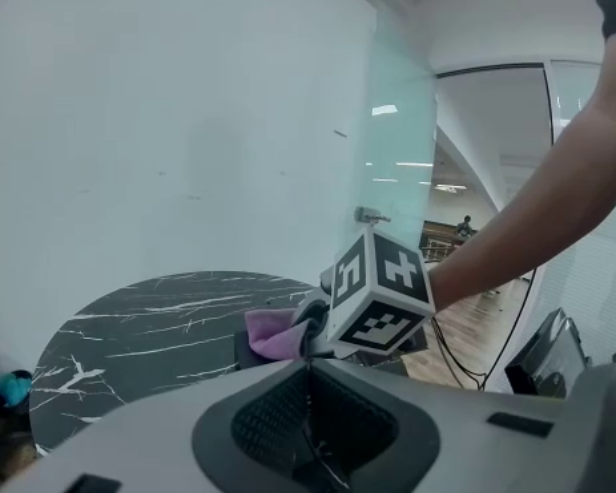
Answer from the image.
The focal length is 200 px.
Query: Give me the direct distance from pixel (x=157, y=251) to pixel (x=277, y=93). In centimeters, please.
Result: About 80.8cm.
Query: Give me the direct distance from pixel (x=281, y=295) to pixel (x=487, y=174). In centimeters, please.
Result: About 469.1cm.
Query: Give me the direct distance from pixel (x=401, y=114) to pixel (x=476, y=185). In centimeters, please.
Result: About 350.6cm.
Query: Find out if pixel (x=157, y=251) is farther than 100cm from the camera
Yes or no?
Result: No.
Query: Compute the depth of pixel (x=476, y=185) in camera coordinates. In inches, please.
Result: I'd estimate 129.9in.
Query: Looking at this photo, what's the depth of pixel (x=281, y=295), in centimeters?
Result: Maybe 63.0cm.
